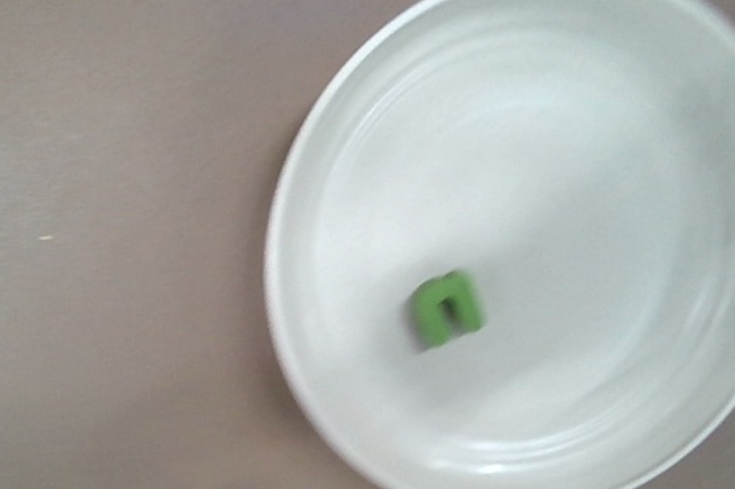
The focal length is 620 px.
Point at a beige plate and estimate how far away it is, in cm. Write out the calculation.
Location: (674, 102)
Opposite edges: (348, 462), (723, 19)
Span in the image = √((723 - 348)² + (462 - 19)²) = 580 px
True span ≈ 19.8 cm
Distance from the camera = focal length · true span / span in the image = 620 · 19.8 / 580 = 21.2 cm
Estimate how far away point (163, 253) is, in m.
0.228
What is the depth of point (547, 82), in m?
0.222
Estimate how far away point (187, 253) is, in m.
0.229
